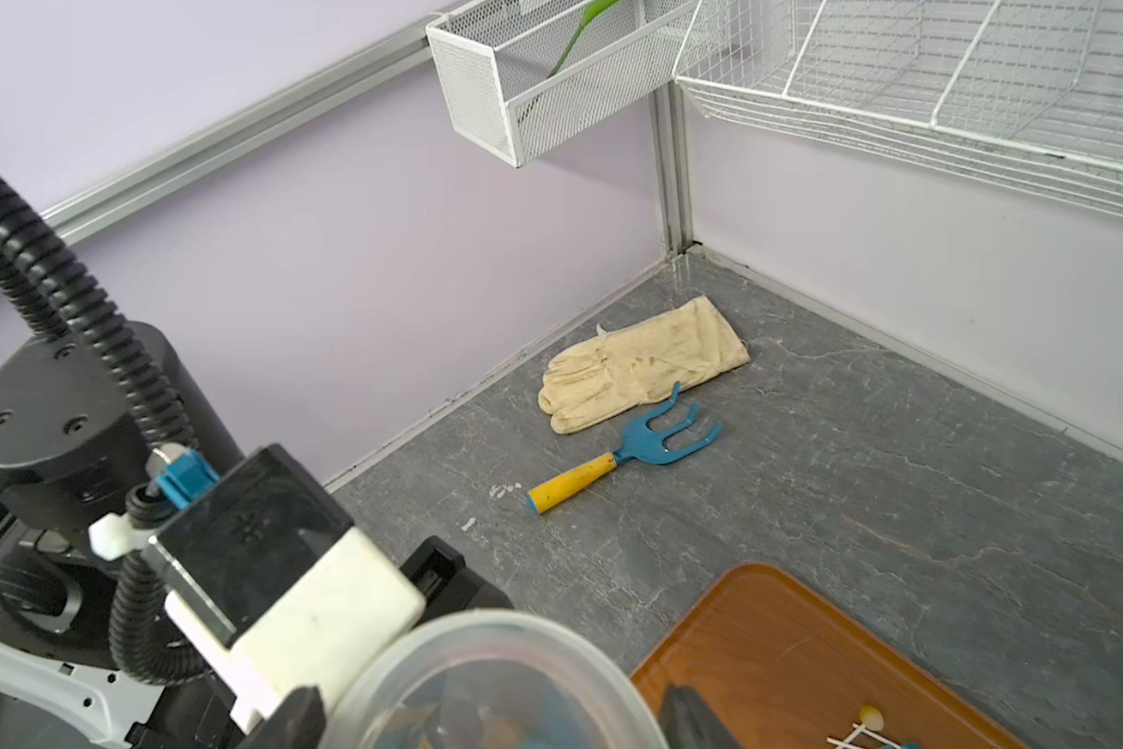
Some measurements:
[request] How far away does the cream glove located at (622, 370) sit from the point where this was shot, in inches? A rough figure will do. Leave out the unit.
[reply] 28
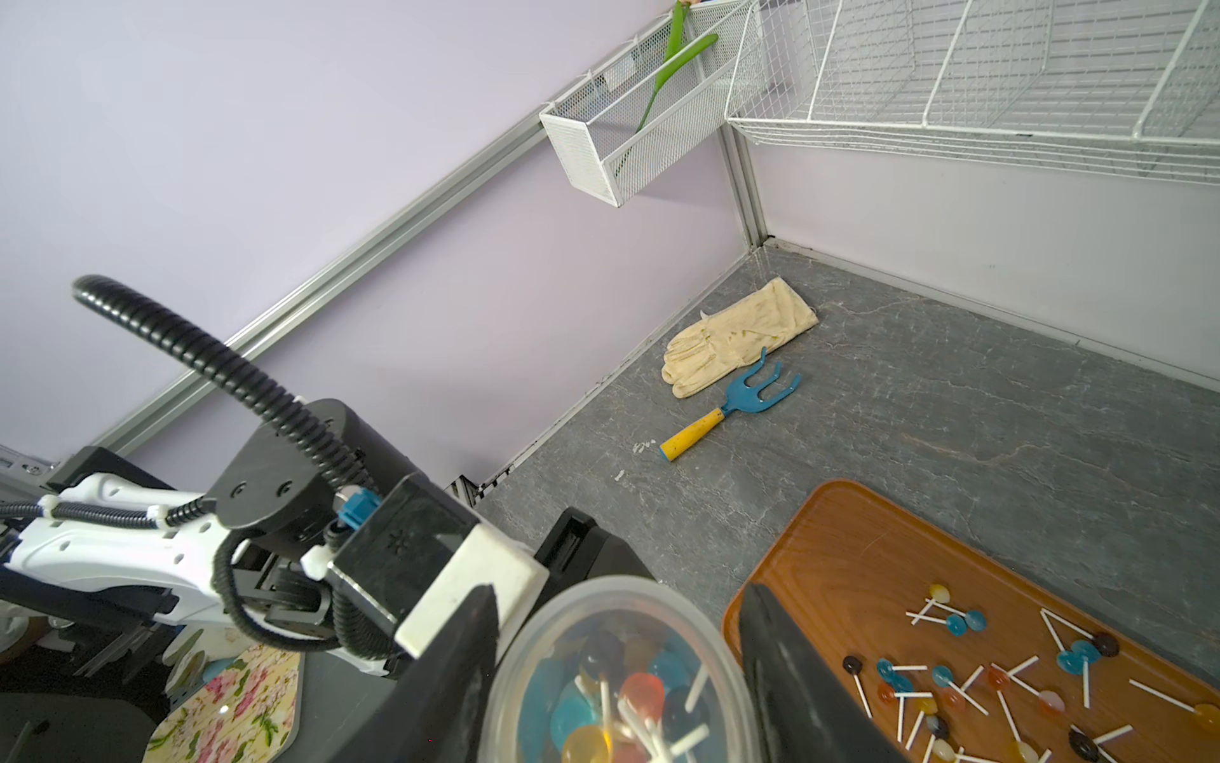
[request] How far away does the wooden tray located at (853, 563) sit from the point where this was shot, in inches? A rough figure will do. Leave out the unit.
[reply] 17
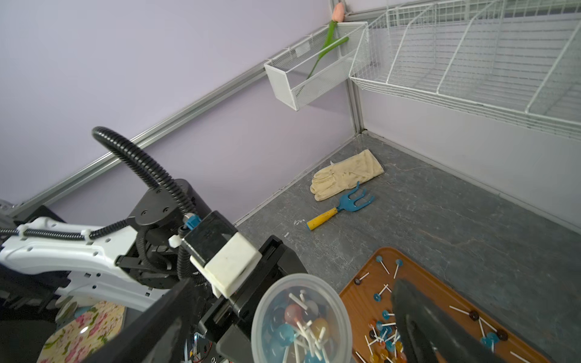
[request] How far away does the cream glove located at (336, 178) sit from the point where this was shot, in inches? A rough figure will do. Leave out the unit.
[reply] 28
